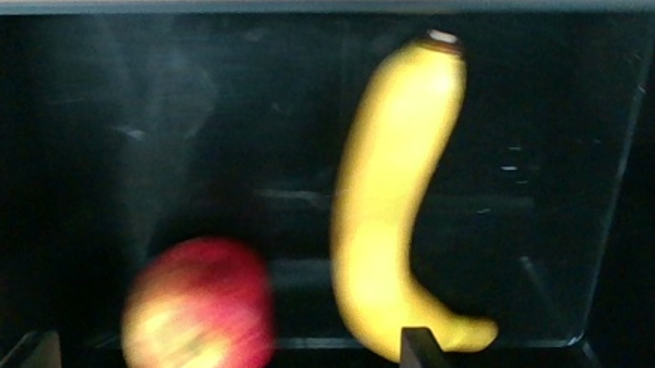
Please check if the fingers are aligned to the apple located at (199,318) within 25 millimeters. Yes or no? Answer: no
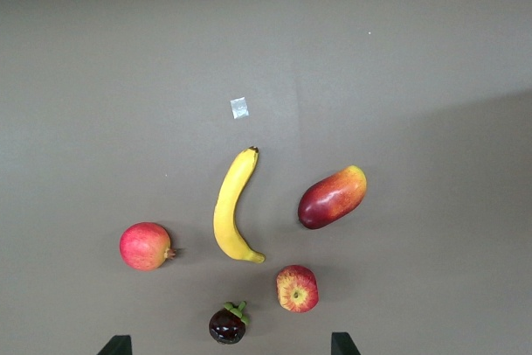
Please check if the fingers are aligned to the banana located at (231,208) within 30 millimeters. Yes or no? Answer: no
